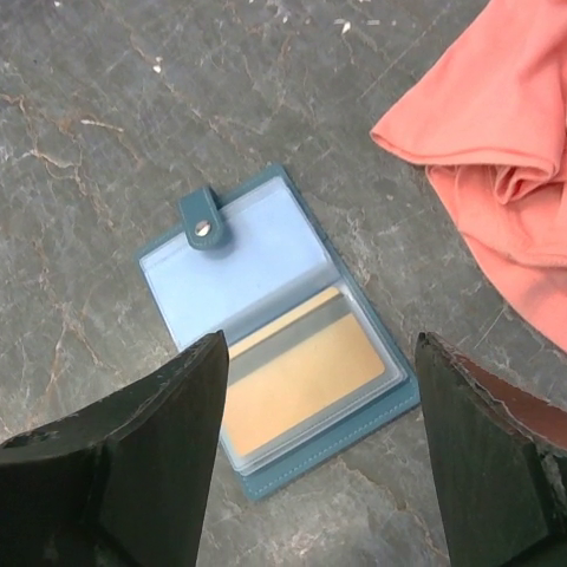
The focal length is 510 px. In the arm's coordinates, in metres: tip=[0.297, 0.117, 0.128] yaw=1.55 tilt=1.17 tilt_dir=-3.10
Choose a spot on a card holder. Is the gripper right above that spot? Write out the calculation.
Card holder: pixel (246, 272)
Spot straight below the gripper: (354, 378)
Gap right in the image: about -0.057 m
Gap up in the image: about 0.059 m
Image right, in the arm's axes = (cos(yaw), sin(yaw)) = (cos(1.55), sin(1.55)) = (0.021, 1.000)
Image up, in the arm's axes = (-sin(yaw), cos(yaw)) = (-1.000, 0.021)
Move = gap right * image right + gap up * image up = -0.057 * (0.021, 1.000) + 0.059 * (-1.000, 0.021) = (-0.060, -0.056) m
New position = tip + move = (0.297, 0.117) + (-0.060, -0.056) = (0.237, 0.061) m
Length of the move = sqrt((-0.060)^2 + (-0.056)^2) = 0.082 m
Lined up (within 0.02 m)? 0.082 >= 0.02, so no
